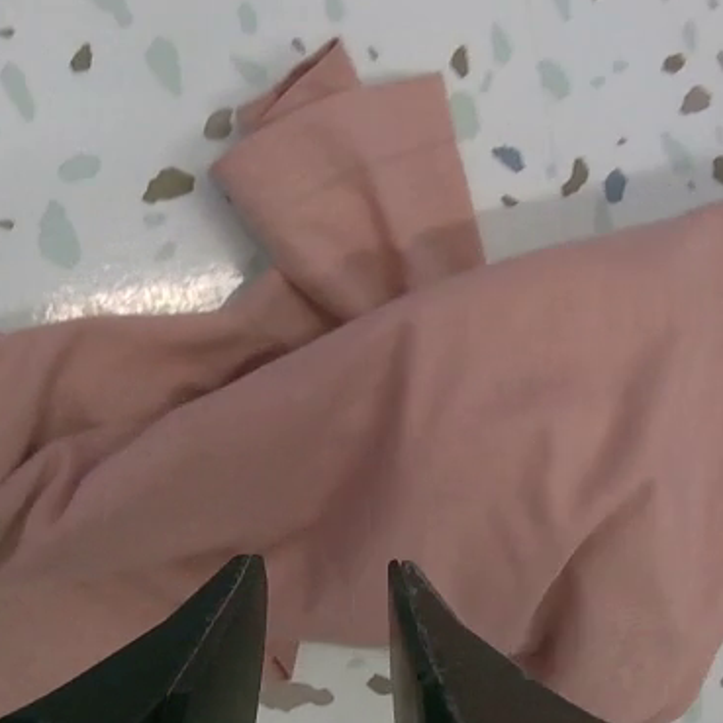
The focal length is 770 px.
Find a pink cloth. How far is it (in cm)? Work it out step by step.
Location: (586, 428)
Endpoints: (349, 65), (359, 643)
Size in the image = sqrt((359 - 349)**2 + (643 - 65)**2) = 578 px
Real size ~ 20.9 cm
Distance = focal length * real size / size in the image = 770 * 20.9 / 578 = 27.8 cm
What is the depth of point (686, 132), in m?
0.356
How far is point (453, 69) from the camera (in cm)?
30.5
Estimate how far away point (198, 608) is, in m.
0.112
